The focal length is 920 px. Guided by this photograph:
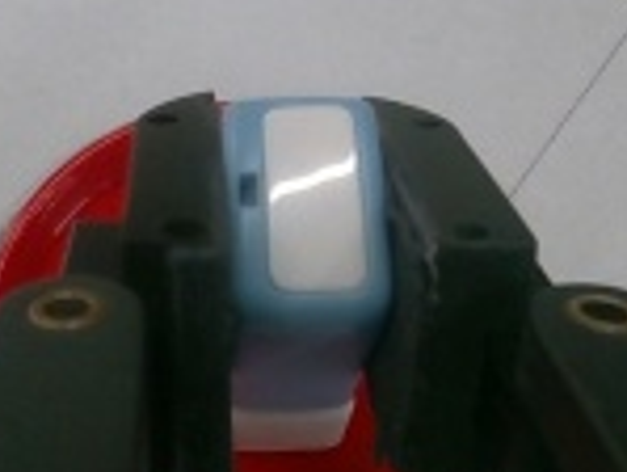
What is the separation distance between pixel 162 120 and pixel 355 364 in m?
0.04

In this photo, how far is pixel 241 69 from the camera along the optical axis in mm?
167

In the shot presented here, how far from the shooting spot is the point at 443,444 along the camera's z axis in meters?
0.09

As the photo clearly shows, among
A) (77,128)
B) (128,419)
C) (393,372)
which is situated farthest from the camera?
(77,128)

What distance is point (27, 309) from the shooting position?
7.5cm

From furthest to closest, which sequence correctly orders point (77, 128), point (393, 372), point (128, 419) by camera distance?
1. point (77, 128)
2. point (393, 372)
3. point (128, 419)

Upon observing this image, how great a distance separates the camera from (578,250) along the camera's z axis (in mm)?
155

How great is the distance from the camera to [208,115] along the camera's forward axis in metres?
0.11

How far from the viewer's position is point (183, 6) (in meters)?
0.17

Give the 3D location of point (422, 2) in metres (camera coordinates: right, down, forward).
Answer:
(0.020, -0.044, 0.179)

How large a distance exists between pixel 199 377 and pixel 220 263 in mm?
11

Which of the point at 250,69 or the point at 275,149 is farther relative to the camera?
the point at 250,69

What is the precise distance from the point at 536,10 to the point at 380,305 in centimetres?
10.6

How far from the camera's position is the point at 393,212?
3.74 inches

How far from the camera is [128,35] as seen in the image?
168 millimetres

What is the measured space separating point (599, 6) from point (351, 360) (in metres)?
0.11

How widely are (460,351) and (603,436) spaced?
22 mm

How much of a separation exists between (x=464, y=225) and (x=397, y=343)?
1.4 cm

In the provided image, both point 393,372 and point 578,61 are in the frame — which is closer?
point 393,372

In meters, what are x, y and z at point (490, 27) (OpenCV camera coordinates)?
(0.033, -0.039, 0.177)

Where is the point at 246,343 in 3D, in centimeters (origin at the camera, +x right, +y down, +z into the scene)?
(-0.7, 1.1, 9.6)

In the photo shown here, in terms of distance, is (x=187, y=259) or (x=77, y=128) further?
(x=77, y=128)

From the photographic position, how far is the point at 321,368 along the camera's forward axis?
10.0 centimetres
